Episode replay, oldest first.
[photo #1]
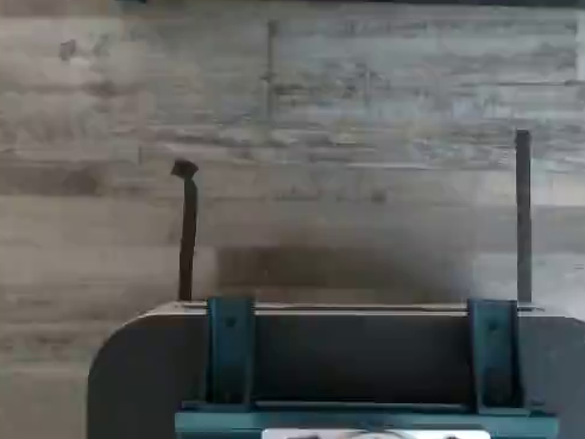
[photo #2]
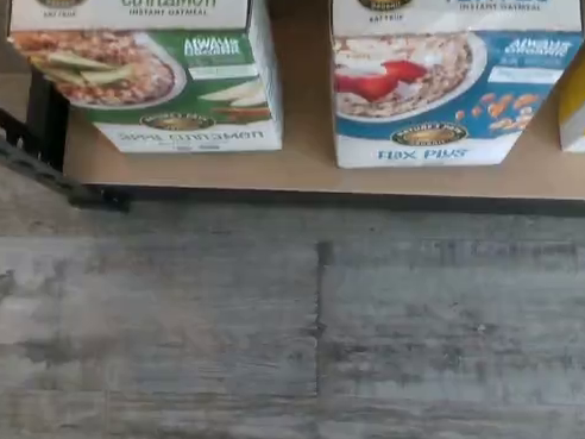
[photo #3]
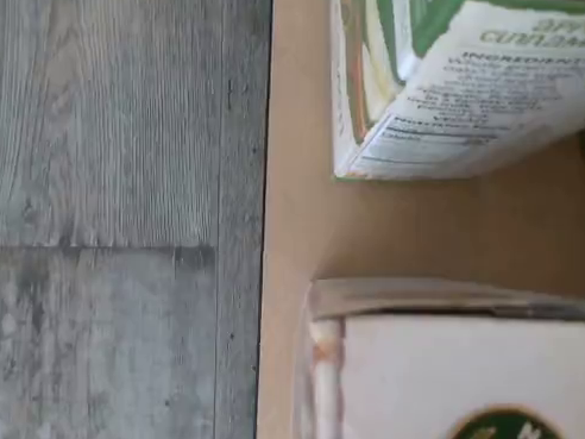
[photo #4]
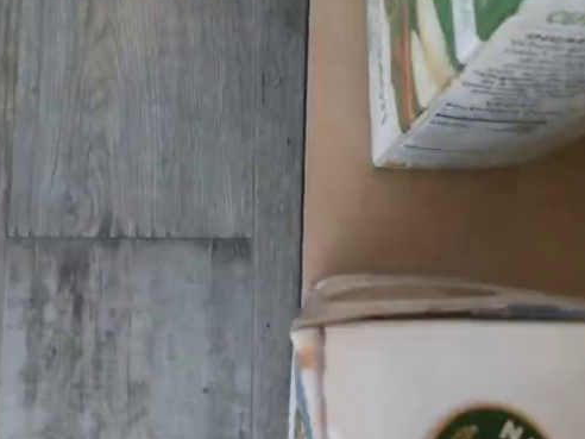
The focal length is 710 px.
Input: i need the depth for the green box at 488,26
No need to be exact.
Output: about 0.14 metres
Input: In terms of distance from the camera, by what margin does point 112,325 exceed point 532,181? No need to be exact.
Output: about 0.07 metres
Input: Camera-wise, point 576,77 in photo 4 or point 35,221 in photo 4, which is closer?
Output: point 576,77 in photo 4
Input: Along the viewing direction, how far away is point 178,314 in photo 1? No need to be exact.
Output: about 0.60 metres
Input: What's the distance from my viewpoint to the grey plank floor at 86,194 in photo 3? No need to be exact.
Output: about 0.39 metres
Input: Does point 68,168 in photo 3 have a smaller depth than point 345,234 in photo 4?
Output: no
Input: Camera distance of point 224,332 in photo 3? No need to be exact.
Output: about 0.38 metres
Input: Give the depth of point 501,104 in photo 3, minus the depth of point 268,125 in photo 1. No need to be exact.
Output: -0.82 metres
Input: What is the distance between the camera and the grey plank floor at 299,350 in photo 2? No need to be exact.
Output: about 0.61 metres
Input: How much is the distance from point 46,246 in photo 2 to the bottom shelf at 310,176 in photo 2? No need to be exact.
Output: about 0.25 metres
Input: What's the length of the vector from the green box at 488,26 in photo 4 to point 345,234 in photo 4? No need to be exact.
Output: about 0.18 metres
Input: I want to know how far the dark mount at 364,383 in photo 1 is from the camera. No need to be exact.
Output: about 0.59 metres
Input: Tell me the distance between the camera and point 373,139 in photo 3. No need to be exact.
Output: about 0.22 metres
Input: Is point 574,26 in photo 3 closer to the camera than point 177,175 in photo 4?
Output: yes
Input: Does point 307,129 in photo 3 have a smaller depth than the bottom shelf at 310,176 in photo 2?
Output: yes
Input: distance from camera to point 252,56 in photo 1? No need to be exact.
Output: about 0.99 metres
